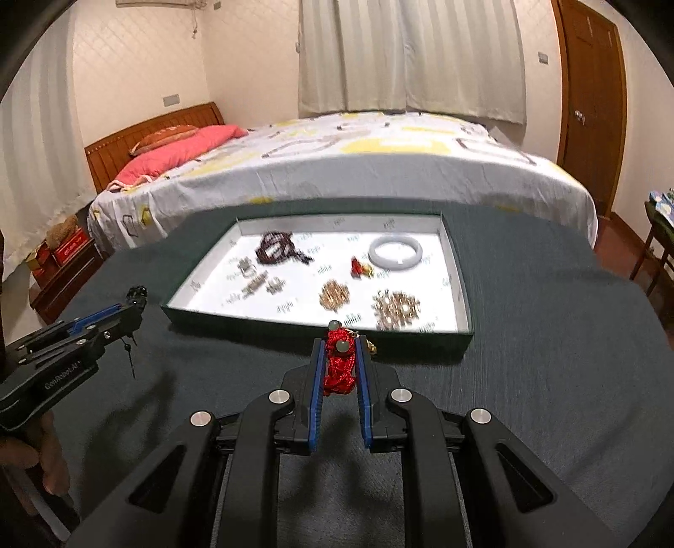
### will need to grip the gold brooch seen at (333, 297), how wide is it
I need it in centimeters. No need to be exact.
About 3 centimeters.

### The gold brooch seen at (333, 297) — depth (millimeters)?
About 274 millimeters.

